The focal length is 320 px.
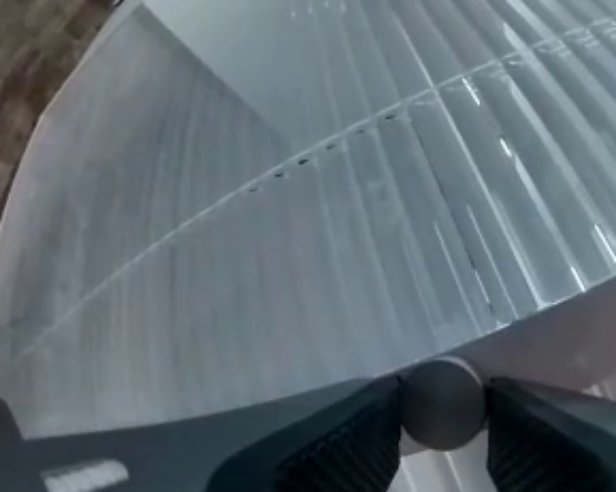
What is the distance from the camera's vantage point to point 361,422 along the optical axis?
0.279 feet

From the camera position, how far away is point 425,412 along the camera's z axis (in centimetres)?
10.1

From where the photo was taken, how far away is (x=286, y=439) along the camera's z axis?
0.240ft

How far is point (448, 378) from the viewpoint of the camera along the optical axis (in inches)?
3.87

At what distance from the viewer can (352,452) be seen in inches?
3.29

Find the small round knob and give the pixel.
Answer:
[444, 403]

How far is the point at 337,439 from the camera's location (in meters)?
0.078

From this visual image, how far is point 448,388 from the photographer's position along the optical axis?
98mm
